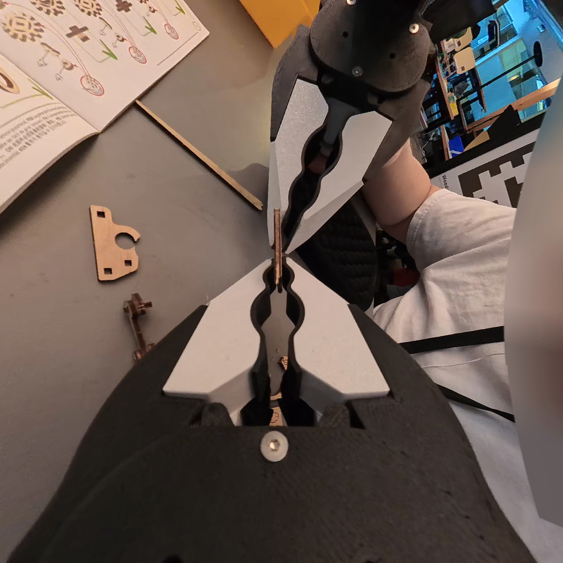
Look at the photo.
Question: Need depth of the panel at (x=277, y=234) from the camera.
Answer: 11.1 cm

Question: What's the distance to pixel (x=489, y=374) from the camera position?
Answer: 24.0 cm

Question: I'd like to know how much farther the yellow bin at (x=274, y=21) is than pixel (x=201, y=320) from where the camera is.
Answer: 16.1 cm

